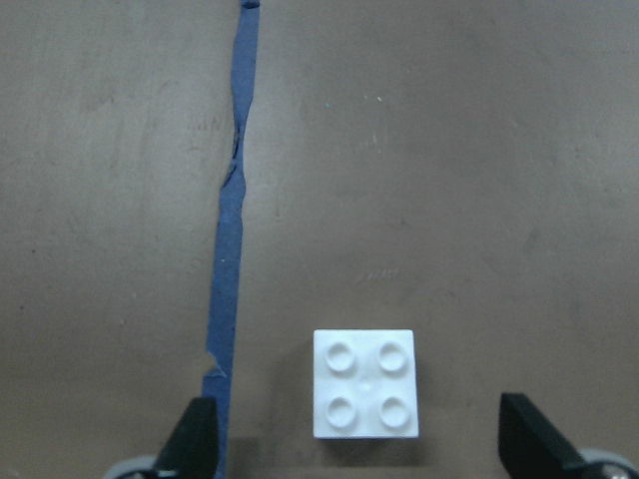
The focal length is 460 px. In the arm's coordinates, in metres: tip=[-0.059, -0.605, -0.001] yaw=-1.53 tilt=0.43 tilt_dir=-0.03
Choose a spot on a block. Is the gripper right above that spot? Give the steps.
Block: pixel (364, 389)
Spot straight below the gripper: (355, 406)
Offset right in the picture ≈ 0.001 m
Offset up in the picture ≈ 0.006 m
Picture right, in the arm's axes = (cos(yaw), sin(yaw)) = (cos(-1.53), sin(-1.53)) = (0.041, -0.999)
Picture up, in the arm's axes = (-sin(yaw), cos(yaw)) = (0.999, 0.041)
Move = offset right · picture right + offset up · picture up = 0.001 · (0.041, -0.999) + 0.006 · (0.999, 0.041) = (0.006, -0.001) m
Target = tip + move = (-0.059, -0.605) + (0.006, -0.001) = (-0.053, -0.606) m
Length of the move = √(0.006² + (-0.001)²) = 0.006 m
Lined up (within 0.02 m)? 0.006 < 0.02, so yes
